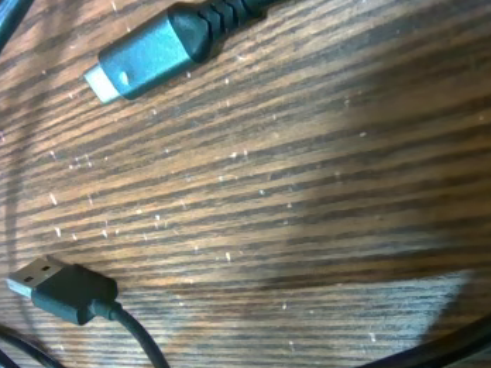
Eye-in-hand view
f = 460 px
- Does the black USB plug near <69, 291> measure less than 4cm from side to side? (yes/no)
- yes
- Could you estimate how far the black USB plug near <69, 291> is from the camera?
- roughly 13.0cm
